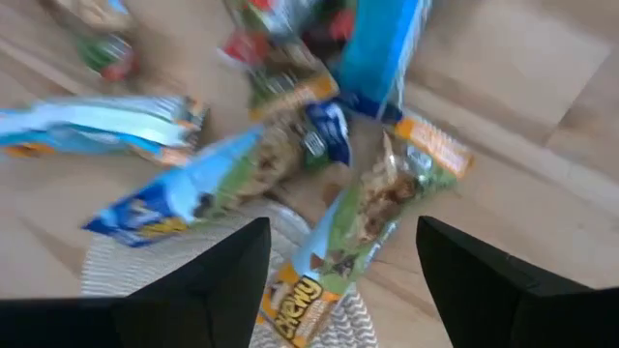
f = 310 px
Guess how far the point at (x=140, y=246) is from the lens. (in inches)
Roughly 6.8 inches

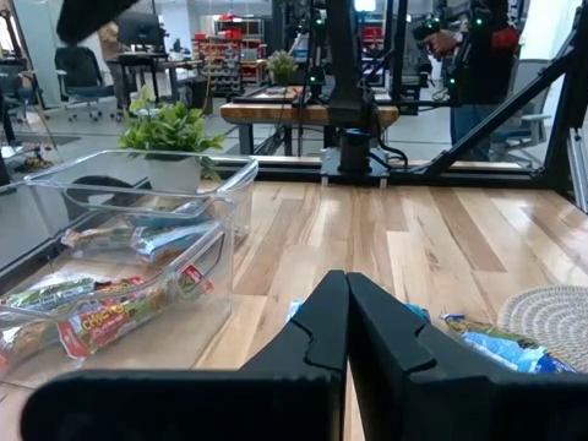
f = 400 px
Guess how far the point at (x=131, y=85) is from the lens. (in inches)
Roughly 184.5 inches

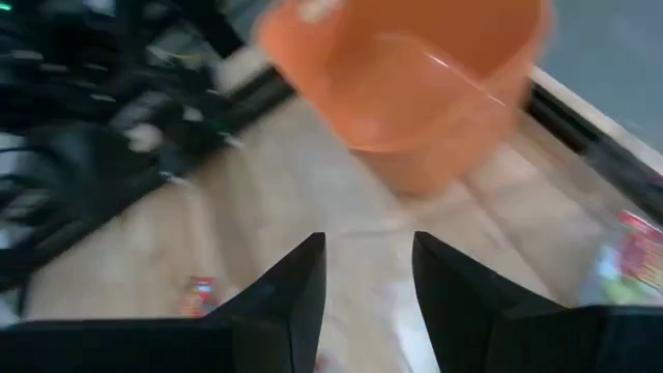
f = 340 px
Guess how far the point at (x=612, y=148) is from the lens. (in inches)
Roughly 11.0 inches

